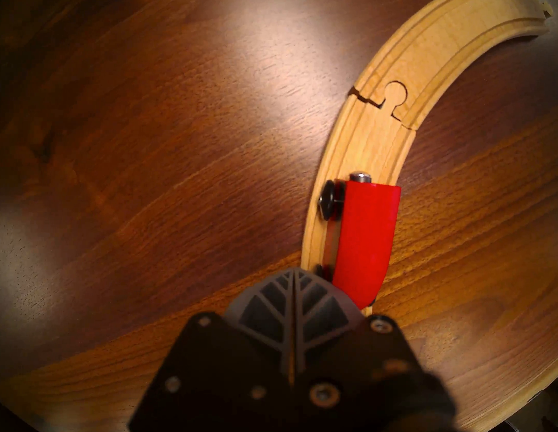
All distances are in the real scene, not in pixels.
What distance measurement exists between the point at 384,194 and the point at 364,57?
0.083 m

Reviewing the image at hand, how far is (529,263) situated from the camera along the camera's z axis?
141 mm

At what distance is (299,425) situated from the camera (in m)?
0.047

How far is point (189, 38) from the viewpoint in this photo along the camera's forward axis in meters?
0.123

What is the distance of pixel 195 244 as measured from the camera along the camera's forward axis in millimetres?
143

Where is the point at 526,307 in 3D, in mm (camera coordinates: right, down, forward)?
(183, 71, 147)

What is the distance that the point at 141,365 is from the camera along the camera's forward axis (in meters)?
0.160

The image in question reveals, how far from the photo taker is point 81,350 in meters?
0.161

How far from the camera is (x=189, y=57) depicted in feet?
0.409

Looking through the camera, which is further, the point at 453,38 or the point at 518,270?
the point at 518,270

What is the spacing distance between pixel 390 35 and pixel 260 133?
9.0cm

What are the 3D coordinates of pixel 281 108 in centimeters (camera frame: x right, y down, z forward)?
(0.1, -5.6, 12.9)

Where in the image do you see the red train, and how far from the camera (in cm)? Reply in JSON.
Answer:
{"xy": [363, 241], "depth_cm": 9.8}

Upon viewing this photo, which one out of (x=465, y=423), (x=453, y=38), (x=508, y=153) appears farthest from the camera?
(x=465, y=423)

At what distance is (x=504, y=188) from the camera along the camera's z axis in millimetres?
132

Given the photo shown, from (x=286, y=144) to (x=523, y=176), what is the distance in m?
0.153

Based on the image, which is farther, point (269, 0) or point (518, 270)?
point (518, 270)

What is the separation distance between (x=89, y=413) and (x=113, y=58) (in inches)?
10.94
